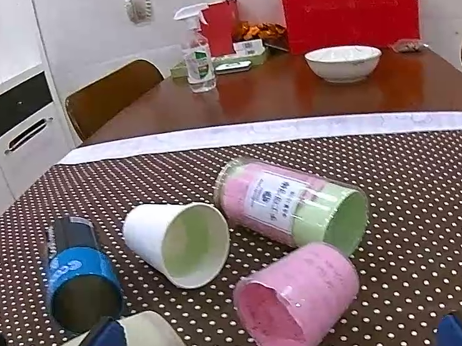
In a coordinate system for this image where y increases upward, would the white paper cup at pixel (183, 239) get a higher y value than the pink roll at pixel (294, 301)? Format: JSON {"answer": "yes"}
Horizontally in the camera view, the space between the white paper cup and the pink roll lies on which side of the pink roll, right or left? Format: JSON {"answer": "left"}
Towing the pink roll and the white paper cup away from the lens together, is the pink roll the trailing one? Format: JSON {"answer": "yes"}
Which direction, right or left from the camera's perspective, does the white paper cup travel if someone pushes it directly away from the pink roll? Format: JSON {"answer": "left"}
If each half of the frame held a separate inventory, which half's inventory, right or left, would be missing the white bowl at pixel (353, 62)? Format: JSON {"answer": "left"}
